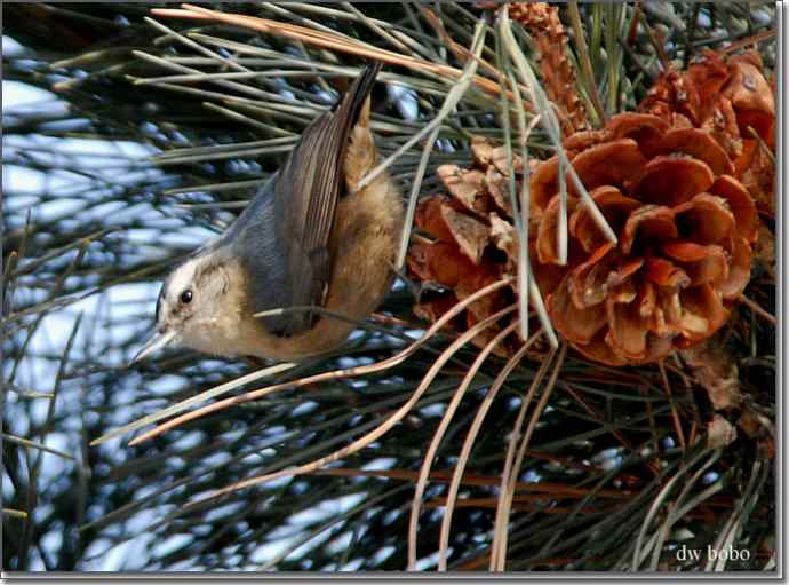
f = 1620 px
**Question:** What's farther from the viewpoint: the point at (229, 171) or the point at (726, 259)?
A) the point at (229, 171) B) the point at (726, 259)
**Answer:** A

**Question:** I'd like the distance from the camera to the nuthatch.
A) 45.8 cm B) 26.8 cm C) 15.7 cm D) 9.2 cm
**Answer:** A

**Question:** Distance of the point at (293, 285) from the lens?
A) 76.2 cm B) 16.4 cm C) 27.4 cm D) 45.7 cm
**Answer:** D

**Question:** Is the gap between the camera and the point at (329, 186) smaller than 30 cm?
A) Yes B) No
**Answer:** B

